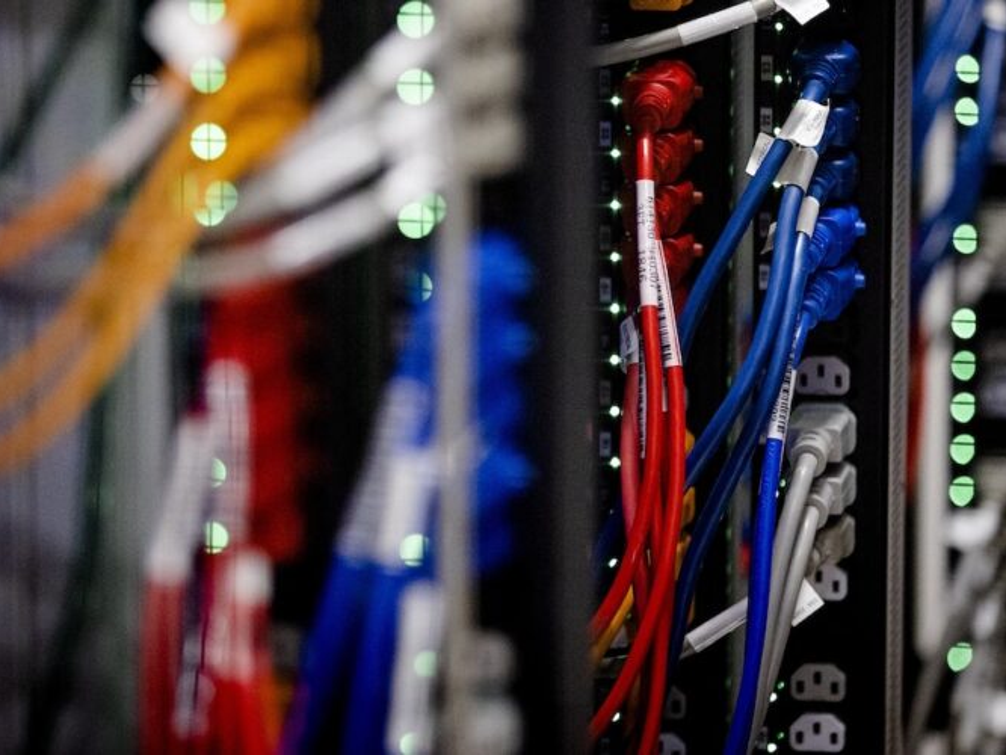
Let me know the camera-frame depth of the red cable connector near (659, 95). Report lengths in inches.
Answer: 33.6 in
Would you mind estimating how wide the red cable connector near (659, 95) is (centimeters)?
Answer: 3.2 cm
